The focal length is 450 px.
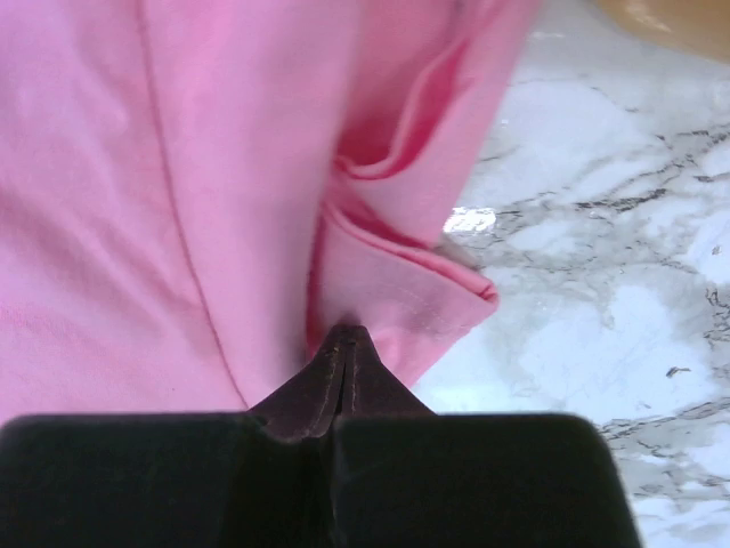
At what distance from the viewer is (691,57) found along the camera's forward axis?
12.7 cm

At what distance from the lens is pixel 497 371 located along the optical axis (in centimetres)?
18.1

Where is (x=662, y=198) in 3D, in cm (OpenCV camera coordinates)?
(9.9, -2.6, 14.9)

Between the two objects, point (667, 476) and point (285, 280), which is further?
point (667, 476)

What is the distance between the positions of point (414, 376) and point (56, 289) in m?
0.12

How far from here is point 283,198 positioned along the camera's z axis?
11.4 cm

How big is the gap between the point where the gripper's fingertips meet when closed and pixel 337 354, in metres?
0.04

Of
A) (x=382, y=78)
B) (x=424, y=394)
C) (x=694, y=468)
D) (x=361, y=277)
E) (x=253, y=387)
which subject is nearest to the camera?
(x=382, y=78)

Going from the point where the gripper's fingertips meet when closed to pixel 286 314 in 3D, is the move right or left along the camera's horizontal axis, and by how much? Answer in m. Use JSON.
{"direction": "left", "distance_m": 0.019}

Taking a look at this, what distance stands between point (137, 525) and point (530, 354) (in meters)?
0.17

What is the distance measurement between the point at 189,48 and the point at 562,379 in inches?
7.01

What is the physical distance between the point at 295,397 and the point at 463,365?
10.5 centimetres

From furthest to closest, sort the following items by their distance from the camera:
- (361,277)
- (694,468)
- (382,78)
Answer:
(694,468) → (361,277) → (382,78)

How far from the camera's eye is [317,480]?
2.03 inches

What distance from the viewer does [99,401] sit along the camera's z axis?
0.16 meters

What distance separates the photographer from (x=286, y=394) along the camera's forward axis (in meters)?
0.09

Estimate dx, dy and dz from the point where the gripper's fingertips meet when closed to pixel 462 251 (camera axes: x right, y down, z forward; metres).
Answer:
(0.038, -0.028, 0.001)

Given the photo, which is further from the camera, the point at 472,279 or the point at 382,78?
the point at 472,279

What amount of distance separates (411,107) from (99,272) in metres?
0.10

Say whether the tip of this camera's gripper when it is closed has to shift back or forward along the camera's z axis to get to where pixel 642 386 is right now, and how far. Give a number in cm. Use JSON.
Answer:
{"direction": "forward", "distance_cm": 4.8}

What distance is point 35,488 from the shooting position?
0.03m

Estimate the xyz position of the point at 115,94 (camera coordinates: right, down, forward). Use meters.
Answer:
(-0.060, -0.043, 0.106)

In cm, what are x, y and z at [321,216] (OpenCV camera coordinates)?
(-1.3, -1.6, 12.2)

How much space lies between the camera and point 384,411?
0.258 ft

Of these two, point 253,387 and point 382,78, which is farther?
point 253,387

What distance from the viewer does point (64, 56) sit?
0.329ft

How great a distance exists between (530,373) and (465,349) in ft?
0.11
